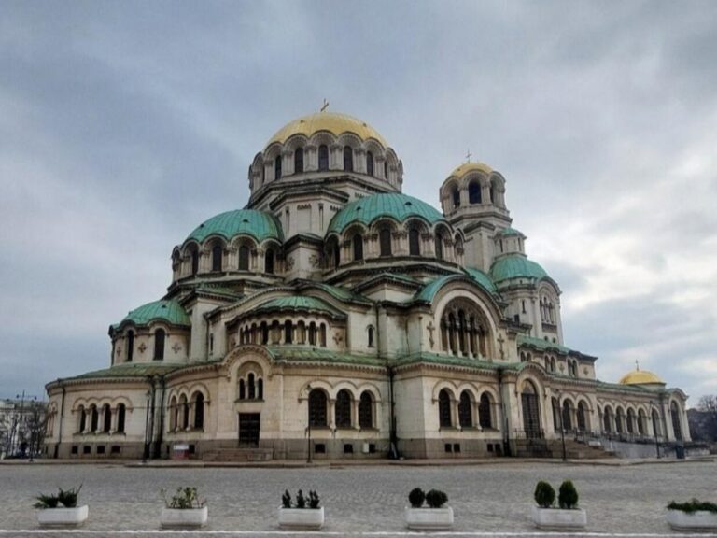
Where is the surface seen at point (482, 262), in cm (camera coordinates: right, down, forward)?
(1306, -64, 6344)

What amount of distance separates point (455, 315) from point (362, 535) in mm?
32928

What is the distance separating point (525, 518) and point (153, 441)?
34455mm

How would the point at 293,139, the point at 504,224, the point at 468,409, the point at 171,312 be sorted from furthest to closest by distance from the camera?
the point at 504,224, the point at 293,139, the point at 171,312, the point at 468,409

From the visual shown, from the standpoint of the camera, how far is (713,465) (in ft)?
105

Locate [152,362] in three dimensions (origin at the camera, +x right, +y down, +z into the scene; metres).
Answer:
(-15.50, 7.07, 45.25)

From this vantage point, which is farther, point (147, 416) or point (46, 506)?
point (147, 416)

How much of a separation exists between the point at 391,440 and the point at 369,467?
8632 millimetres

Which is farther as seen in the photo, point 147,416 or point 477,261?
point 477,261

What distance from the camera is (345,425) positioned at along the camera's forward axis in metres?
36.4

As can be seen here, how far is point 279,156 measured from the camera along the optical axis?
56094 millimetres

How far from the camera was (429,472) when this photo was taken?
25375 mm

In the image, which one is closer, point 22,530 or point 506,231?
point 22,530

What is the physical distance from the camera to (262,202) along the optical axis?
55969 millimetres

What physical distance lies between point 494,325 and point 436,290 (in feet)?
22.4

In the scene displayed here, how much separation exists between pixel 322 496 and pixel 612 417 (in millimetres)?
50414

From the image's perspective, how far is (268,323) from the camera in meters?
39.1

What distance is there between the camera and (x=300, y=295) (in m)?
43.0

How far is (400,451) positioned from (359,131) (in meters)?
30.9

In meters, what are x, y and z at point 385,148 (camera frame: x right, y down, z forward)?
(2.53, -11.51, 57.22)

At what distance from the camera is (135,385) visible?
42469 mm

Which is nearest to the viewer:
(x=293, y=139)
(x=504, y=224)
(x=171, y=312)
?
(x=171, y=312)

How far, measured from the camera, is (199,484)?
20172mm
